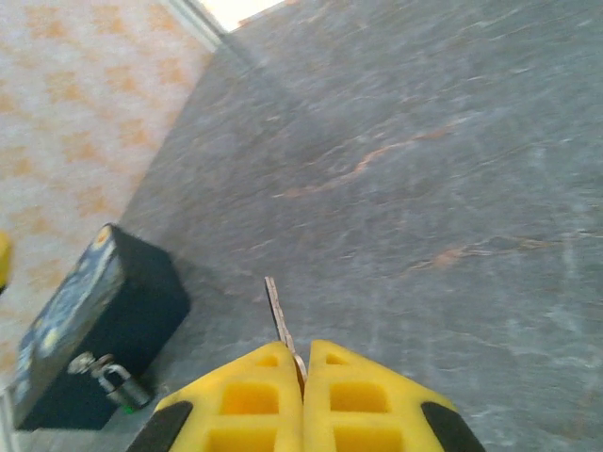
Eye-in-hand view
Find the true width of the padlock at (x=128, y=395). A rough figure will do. about 3 cm
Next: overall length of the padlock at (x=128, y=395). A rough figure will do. about 5 cm
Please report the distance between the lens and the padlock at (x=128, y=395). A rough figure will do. about 33 cm
